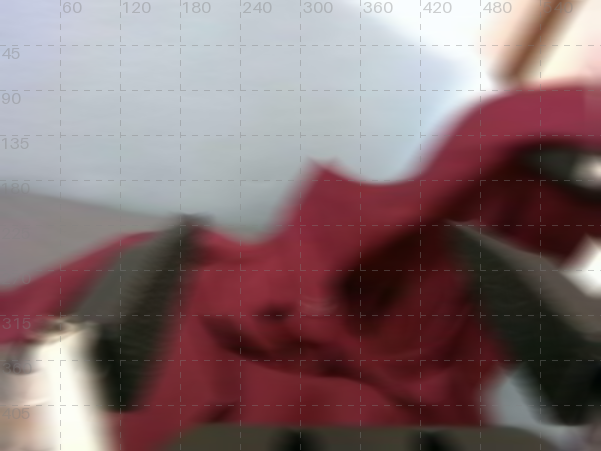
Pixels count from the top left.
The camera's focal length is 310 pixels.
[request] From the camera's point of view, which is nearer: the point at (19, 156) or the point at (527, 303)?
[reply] It looks like the point at (527, 303) is nearer.
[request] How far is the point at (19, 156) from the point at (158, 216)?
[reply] It comes to 7.6 inches.
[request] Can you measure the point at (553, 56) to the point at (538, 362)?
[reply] About 35.9 inches, straight-line.
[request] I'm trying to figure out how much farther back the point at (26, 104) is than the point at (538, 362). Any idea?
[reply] Just about 12.6 inches.
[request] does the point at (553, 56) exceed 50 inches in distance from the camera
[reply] No.
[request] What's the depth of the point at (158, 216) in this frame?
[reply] Somewhere near 20.3 inches.
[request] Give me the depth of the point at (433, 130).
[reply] The point at (433, 130) sits about 22.9 inches away.
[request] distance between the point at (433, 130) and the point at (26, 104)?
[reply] 25.6 inches
